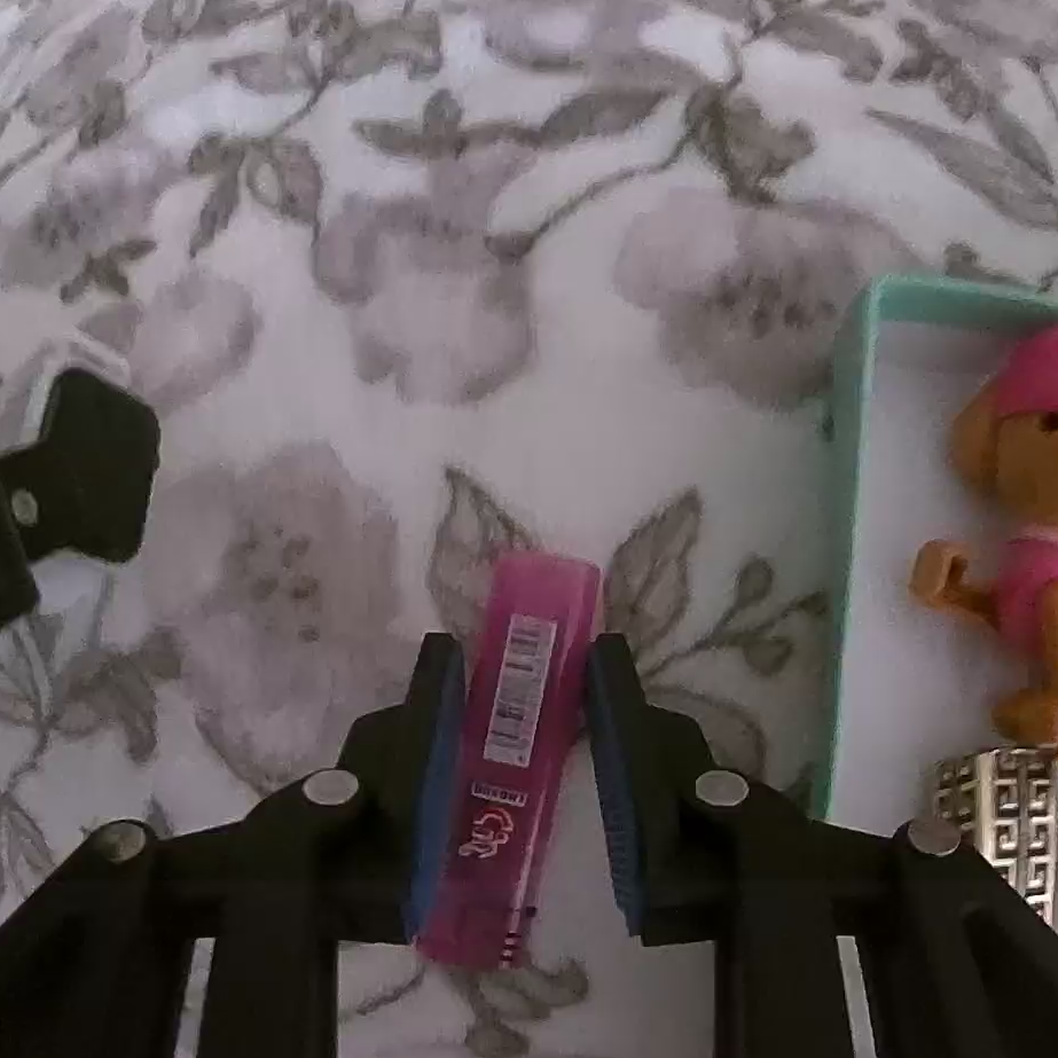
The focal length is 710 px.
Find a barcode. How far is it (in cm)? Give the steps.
Position in the image: (532, 635)
Endpoints: (504, 763), (535, 618)
Apparent size = √((535 - 504)² + (763 - 618)²) = 148 px
Actual size ≈ 2.6 cm
Distance from the camera = focal length · actual size / apparent size = 710 · 2.6 / 148 = 12.5 cm
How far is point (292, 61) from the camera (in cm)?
18.9
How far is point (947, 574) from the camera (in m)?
0.108
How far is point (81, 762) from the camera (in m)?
0.133
